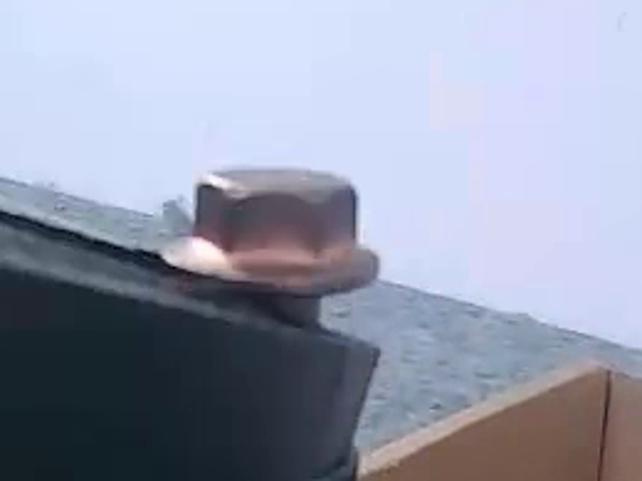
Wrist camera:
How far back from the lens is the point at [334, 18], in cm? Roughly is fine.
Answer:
49 cm.
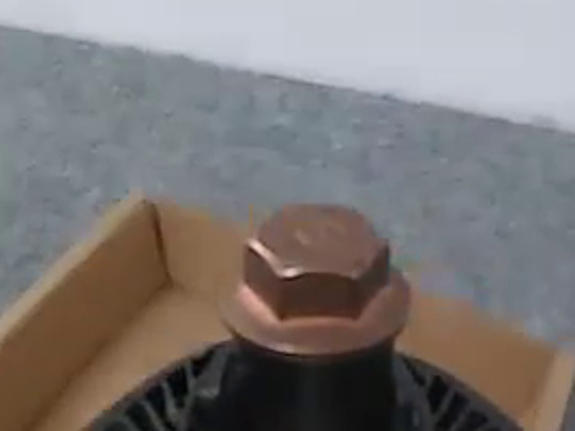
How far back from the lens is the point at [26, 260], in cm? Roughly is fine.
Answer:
35 cm.
